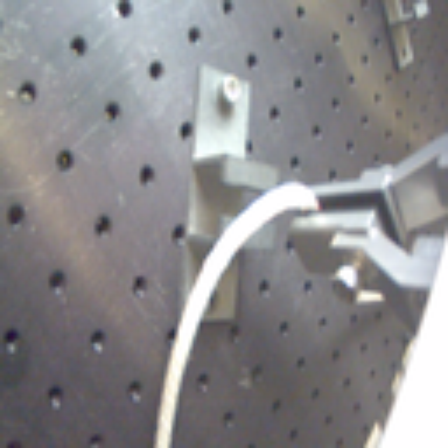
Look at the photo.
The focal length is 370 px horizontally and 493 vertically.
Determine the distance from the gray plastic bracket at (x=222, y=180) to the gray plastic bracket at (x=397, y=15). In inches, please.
8.2

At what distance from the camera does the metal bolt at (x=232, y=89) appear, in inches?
6.3

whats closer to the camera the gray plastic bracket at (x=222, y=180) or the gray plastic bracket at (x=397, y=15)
gray plastic bracket at (x=222, y=180)

